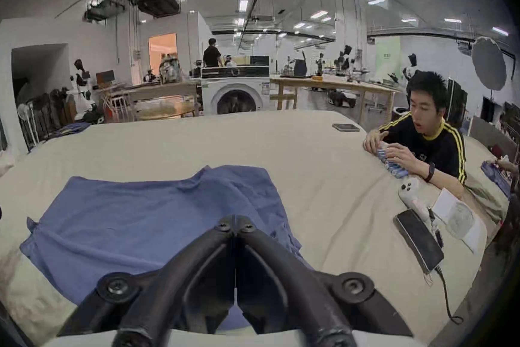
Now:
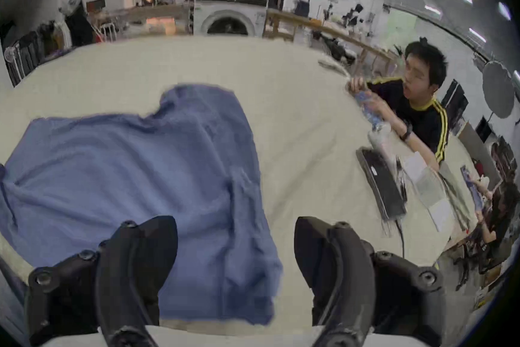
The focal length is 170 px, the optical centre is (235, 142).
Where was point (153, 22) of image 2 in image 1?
[163, 99]
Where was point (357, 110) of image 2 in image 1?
[381, 168]
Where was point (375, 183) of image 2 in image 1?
[414, 243]
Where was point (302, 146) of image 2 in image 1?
[346, 233]
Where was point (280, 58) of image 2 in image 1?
[297, 131]
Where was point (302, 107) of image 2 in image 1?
[335, 188]
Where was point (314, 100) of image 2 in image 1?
[342, 175]
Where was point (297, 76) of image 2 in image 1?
[320, 150]
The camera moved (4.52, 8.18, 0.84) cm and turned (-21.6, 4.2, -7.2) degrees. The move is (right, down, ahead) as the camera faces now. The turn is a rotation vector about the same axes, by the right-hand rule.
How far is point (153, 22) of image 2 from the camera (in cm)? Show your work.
Match in image 1: (163, 99)
Lens distortion: too large to triangulate
Depth by eye ≈ 154.3 cm
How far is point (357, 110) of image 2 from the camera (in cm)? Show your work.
Match in image 1: (381, 168)
Lens distortion: too large to triangulate
Depth by eye ≈ 44.8 cm
